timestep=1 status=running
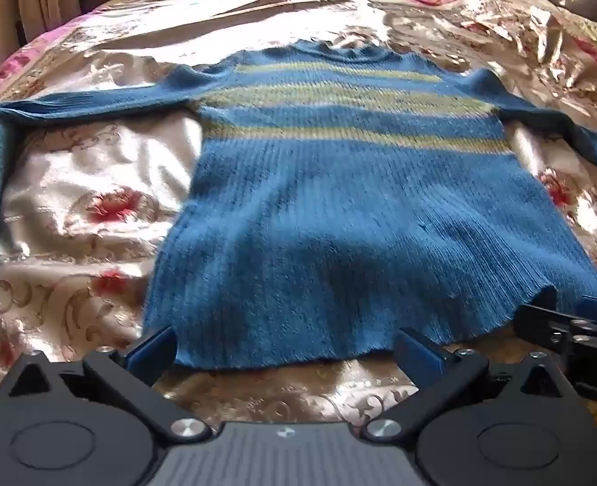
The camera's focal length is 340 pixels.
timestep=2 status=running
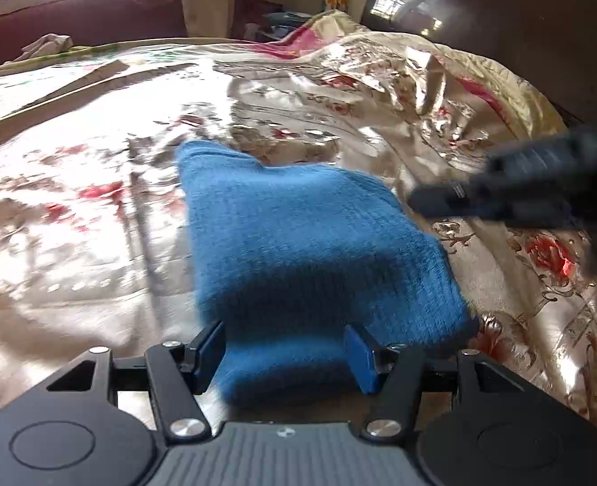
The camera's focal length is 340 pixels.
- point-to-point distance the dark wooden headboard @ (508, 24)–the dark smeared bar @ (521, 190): 1105 millimeters
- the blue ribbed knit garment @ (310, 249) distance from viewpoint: 200 millimeters
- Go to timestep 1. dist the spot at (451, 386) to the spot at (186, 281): 152 millimeters
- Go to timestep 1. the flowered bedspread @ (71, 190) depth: 244 millimeters
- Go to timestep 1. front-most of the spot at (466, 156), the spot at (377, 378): the spot at (377, 378)
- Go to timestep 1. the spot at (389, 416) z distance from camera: 64 millimeters
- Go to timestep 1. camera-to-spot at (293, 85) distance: 350 millimeters
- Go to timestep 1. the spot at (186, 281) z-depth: 184 millimeters
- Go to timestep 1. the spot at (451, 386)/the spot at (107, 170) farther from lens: the spot at (107, 170)
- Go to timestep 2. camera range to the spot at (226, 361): 163 millimeters
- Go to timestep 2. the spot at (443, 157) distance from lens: 529 millimeters
